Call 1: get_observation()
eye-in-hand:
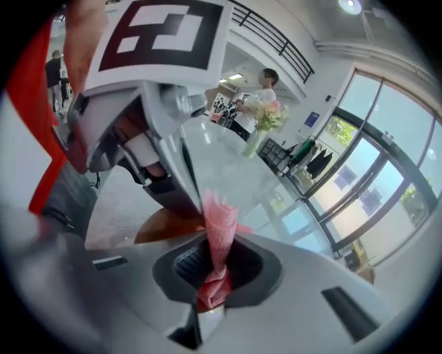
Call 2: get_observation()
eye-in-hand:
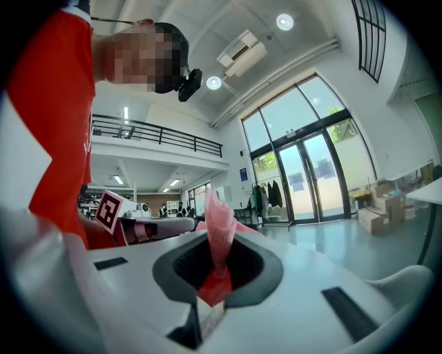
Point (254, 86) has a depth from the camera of 295 centimeters.
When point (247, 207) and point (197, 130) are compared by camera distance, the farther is point (197, 130).
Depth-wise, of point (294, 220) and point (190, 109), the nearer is point (294, 220).
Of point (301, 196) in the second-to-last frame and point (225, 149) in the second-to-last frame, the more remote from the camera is point (301, 196) in the second-to-last frame.
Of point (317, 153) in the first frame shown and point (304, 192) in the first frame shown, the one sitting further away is point (304, 192) in the first frame shown.
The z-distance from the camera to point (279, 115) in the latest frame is 302 centimeters.
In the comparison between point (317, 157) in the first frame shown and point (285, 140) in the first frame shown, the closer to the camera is point (317, 157) in the first frame shown.
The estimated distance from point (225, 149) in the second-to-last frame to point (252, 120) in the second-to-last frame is 107 centimeters.
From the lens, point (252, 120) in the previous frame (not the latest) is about 130 centimeters away.
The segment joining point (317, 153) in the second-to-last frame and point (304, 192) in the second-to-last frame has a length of 109 centimeters.
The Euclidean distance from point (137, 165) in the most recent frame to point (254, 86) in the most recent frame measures 490 centimeters.
